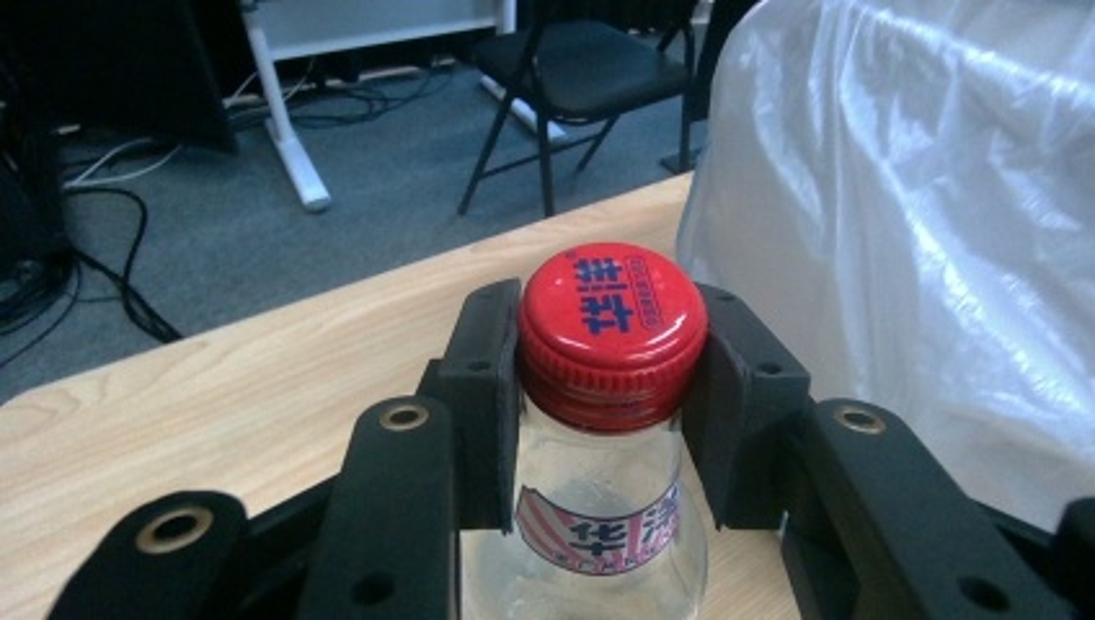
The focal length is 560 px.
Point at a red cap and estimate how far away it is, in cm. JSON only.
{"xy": [613, 313], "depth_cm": 8.8}
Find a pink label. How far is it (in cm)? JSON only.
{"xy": [595, 546], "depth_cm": 9.7}
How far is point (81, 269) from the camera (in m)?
1.28
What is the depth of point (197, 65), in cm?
130.0
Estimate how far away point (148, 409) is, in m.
0.33
